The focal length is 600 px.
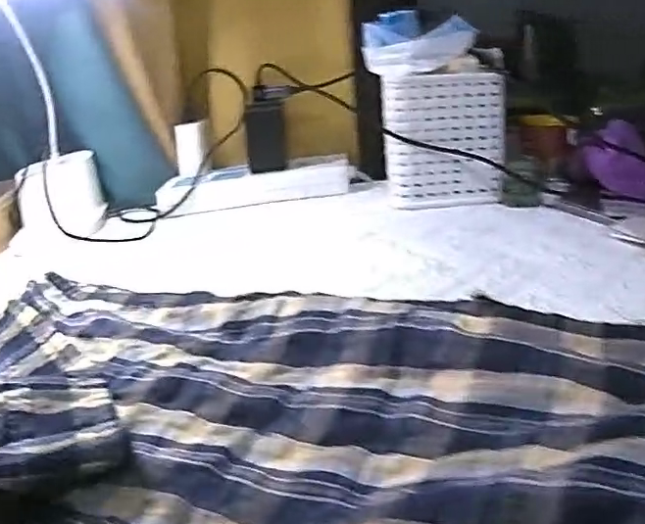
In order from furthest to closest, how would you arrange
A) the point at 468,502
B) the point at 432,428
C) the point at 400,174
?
the point at 400,174, the point at 432,428, the point at 468,502

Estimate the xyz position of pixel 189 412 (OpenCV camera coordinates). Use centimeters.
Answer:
(-5.5, 5.7, 23.5)

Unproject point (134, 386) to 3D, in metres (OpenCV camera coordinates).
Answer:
(-0.088, 0.052, 0.265)

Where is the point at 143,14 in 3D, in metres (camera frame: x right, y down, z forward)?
(-0.183, -0.245, 0.537)

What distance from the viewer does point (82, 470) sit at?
19.9 centimetres

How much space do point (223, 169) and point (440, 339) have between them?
1.425 ft

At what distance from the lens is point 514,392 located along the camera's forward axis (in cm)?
19.9

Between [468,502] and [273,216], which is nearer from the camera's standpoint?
[468,502]

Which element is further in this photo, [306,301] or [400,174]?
[400,174]

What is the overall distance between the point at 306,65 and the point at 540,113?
229mm

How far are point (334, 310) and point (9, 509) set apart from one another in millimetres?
160

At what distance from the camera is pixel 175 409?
0.801 ft

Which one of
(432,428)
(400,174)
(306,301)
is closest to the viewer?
(432,428)

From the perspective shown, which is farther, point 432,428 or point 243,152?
point 243,152

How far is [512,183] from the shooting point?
481 mm

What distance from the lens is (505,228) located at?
0.438m

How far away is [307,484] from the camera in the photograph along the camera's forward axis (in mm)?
189

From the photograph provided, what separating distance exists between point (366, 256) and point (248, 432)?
0.719 feet

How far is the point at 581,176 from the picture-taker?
0.500 metres

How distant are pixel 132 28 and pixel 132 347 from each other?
1.201 ft

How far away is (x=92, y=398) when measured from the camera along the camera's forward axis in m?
0.254

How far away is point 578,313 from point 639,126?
8.51 inches

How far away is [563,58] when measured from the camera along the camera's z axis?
0.556m
